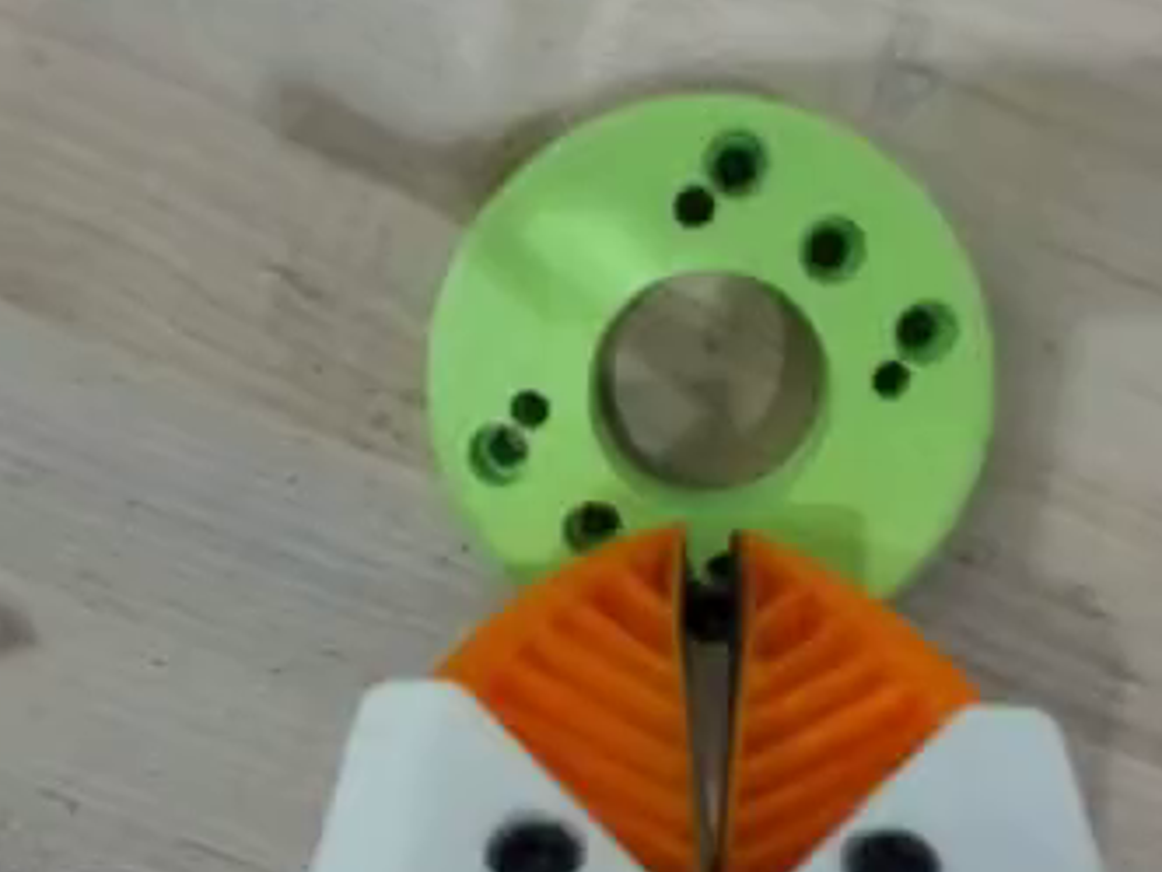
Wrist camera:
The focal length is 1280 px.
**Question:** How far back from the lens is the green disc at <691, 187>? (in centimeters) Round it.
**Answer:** approx. 19cm

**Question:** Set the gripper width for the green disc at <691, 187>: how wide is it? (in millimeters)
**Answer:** approx. 88mm

